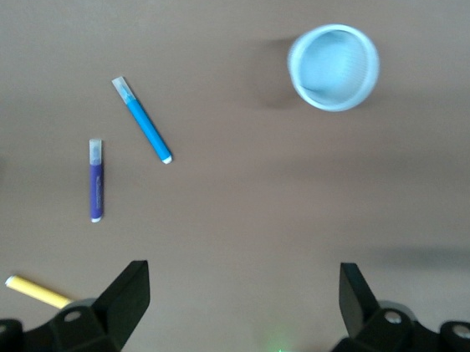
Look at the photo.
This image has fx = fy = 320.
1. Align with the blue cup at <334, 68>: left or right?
Right, no doubt.
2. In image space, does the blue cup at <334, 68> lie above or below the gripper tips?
In the camera image, the blue cup at <334, 68> is above the gripper tips.
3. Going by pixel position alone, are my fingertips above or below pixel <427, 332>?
In the picture, the fingertips are above pixel <427, 332>.
